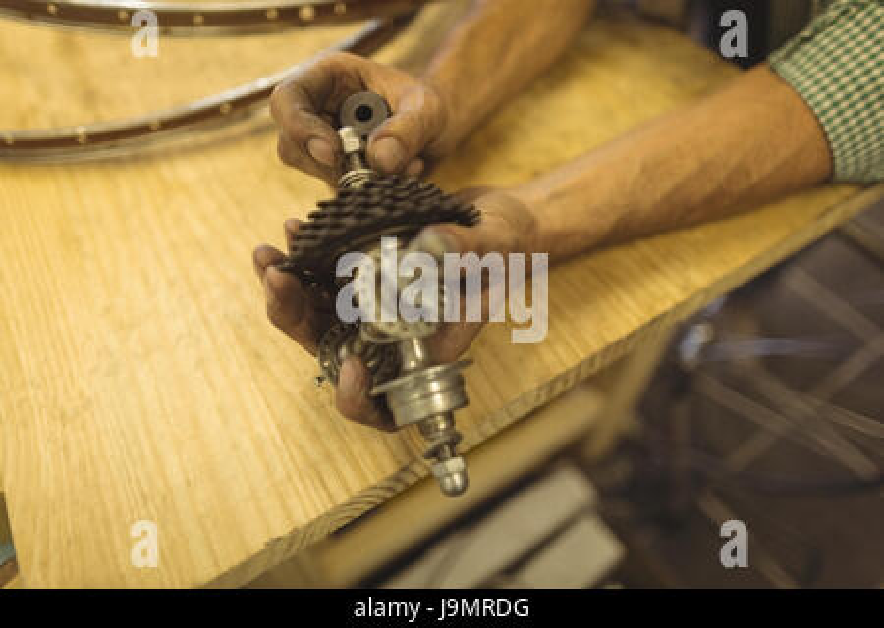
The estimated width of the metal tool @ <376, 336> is 2.9 in.
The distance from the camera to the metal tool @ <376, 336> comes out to 13.0 in.
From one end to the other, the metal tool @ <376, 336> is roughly 6.5 in.
